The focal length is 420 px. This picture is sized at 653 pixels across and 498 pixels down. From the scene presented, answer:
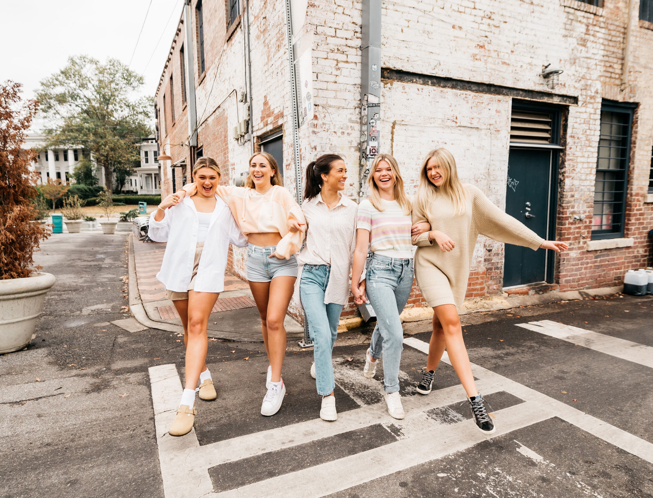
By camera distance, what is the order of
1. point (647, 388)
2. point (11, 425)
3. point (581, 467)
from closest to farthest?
1. point (581, 467)
2. point (11, 425)
3. point (647, 388)

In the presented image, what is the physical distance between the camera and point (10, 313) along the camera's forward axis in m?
4.45

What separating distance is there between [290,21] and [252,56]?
206 centimetres

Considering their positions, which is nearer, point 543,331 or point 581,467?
point 581,467

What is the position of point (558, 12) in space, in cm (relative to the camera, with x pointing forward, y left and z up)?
(645, -354, 361)

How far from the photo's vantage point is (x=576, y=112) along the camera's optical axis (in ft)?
22.4

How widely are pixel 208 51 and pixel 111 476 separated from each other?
980 centimetres

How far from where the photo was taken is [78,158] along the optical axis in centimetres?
6031

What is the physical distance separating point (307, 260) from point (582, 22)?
658 centimetres

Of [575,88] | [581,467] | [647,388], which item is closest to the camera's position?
[581,467]

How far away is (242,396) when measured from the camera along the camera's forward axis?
351 cm

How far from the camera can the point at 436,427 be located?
9.93ft

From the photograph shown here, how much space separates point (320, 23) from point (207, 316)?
3.59 meters

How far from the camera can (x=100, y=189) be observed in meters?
44.1

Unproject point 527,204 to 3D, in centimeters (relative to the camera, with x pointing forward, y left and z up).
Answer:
(677, -322, 72)

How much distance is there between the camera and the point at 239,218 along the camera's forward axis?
3297mm

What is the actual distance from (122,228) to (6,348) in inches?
770

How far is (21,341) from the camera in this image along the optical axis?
4.59 metres

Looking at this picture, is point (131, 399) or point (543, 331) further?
point (543, 331)

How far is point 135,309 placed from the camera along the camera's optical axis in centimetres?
627

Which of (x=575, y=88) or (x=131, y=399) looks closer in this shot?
(x=131, y=399)

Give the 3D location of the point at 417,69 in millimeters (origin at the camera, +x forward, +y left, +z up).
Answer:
(5457, -1172, 2319)

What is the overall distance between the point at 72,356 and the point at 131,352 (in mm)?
587
